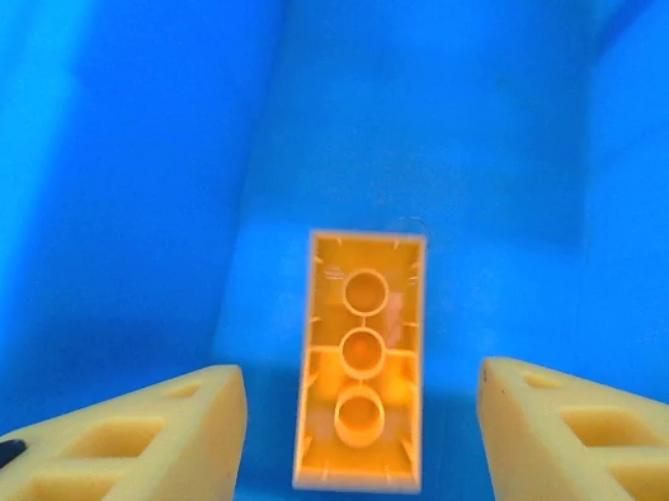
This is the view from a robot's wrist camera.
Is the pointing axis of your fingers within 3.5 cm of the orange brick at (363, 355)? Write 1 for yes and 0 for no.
1
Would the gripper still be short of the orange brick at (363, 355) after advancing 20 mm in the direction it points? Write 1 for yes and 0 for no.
1
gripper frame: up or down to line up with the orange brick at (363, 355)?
Down
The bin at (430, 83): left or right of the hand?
Right
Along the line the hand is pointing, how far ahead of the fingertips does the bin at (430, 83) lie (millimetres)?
128 mm
